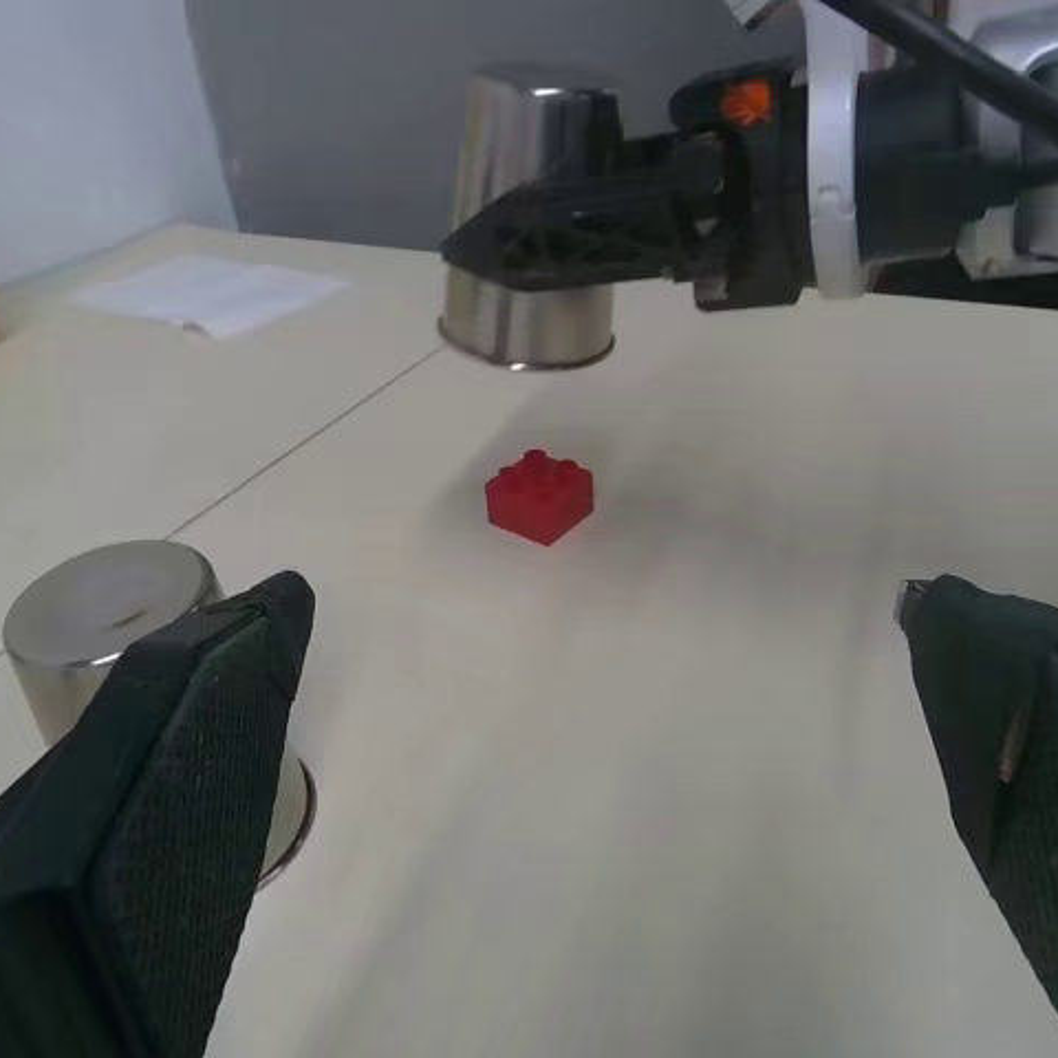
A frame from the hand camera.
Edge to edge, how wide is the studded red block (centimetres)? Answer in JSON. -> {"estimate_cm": 4.2}
